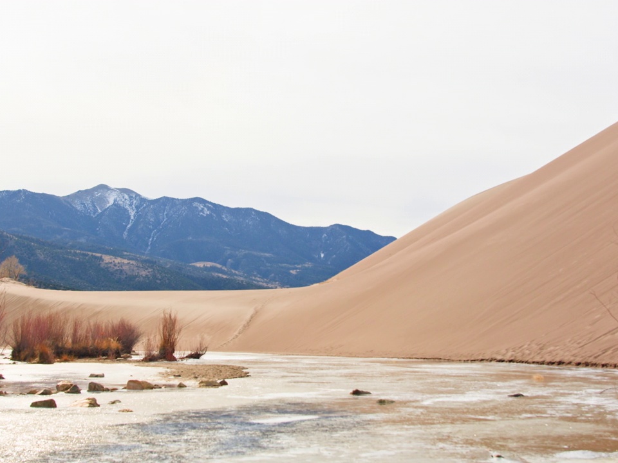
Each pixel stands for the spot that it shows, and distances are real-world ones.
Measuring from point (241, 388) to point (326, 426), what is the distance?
15.9ft

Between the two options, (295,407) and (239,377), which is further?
(239,377)

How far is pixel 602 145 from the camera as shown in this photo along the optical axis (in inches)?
1347

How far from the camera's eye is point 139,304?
47.4 metres

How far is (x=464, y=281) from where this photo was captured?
26.6 metres

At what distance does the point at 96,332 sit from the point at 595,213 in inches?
719

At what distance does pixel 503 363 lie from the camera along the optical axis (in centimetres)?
1933

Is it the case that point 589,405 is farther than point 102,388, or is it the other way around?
point 102,388

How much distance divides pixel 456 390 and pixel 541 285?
38.7 feet

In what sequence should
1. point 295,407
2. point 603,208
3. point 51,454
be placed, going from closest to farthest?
point 51,454
point 295,407
point 603,208

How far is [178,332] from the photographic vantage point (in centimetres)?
2518

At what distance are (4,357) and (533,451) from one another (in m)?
20.5

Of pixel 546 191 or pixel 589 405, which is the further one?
pixel 546 191

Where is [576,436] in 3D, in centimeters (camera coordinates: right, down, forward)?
(271, 208, 748)

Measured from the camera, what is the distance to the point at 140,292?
5523cm

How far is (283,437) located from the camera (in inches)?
291

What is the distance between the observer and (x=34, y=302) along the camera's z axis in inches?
1958

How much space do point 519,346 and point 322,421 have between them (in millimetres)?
12948

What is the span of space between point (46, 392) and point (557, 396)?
7895 mm

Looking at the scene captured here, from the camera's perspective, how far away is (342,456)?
6.42 m

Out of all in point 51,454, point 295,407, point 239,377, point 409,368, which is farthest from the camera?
point 409,368

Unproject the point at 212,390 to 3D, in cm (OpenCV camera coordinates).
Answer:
(-165, 273, 1246)

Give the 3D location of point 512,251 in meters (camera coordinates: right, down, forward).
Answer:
(7.38, 0.74, 26.76)
